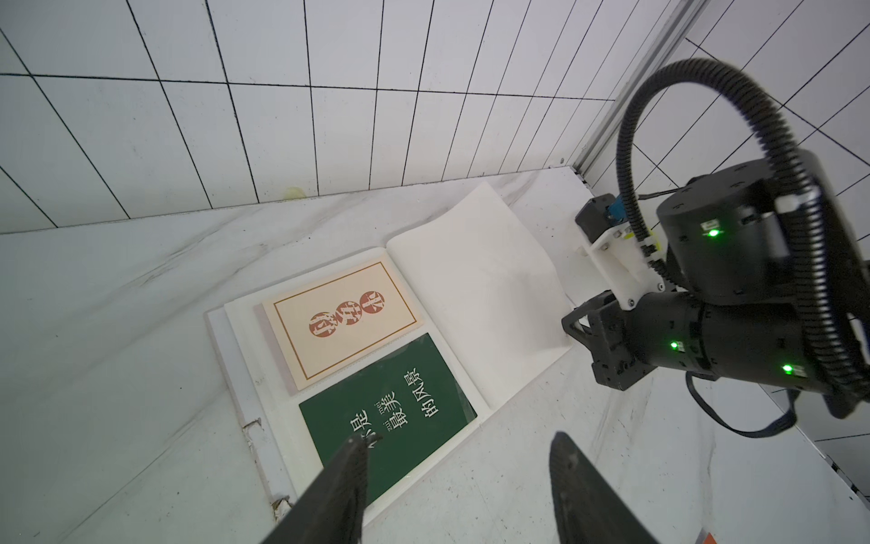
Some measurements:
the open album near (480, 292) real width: 23.3 centimetres.
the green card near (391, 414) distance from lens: 29.6 centimetres.
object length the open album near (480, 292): 39.1 centimetres.
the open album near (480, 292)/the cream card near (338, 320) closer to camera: The cream card.
